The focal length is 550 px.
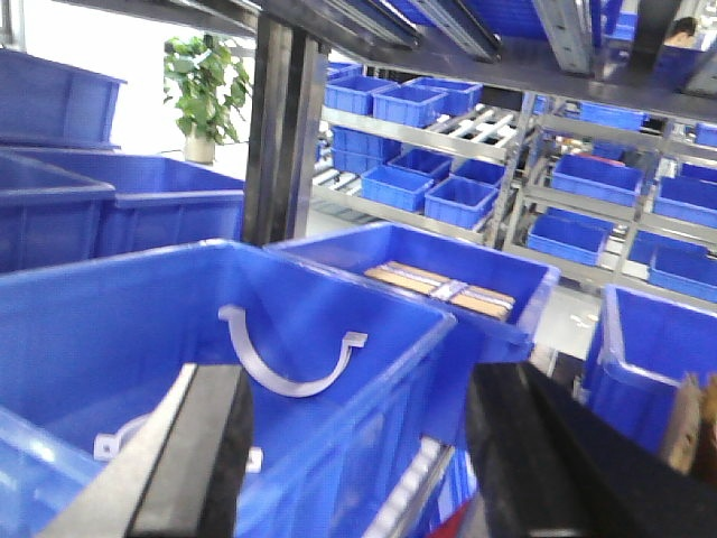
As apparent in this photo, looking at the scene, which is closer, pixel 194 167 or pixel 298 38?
pixel 298 38

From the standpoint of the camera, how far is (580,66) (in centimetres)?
80.1

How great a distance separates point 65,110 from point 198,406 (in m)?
1.303

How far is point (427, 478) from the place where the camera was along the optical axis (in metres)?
0.613

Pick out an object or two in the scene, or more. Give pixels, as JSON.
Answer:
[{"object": "potted plant", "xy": [202, 85]}]

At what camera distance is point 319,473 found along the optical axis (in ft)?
1.098

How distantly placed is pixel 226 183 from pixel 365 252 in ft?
1.263

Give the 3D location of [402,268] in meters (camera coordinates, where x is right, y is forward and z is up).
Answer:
(0.091, 1.078, -0.036)

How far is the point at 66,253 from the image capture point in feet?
2.490

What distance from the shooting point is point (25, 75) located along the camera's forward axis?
1.115m

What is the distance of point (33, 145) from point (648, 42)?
1.148 m

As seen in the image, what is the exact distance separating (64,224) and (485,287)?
0.720 m

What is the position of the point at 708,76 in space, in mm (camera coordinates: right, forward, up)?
(443, 697, 218)

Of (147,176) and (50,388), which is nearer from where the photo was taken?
(50,388)

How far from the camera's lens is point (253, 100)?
967mm

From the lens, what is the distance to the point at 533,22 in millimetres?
771

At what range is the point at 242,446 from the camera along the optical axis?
112mm

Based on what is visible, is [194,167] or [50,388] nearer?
[50,388]
